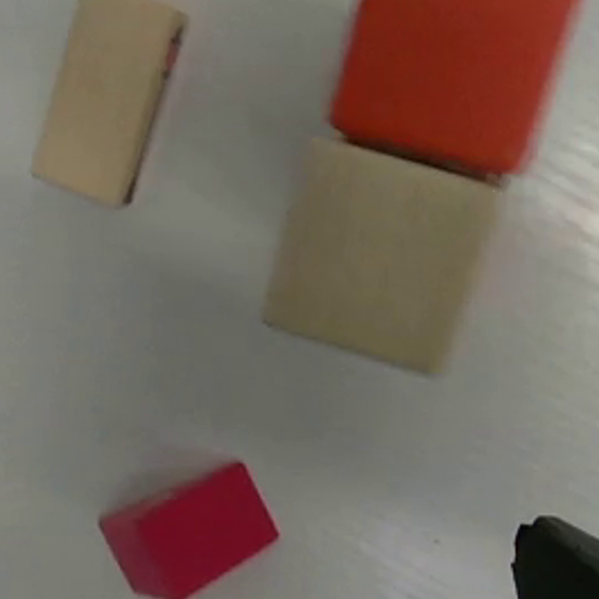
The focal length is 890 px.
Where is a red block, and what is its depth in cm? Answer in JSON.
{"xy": [186, 536], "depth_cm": 27.7}
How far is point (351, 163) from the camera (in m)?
0.129
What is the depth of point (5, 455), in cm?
30.8
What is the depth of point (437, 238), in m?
0.129
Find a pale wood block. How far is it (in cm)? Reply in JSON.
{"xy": [120, 53], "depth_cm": 25.5}
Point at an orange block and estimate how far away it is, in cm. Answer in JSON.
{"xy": [466, 12], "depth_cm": 12.1}
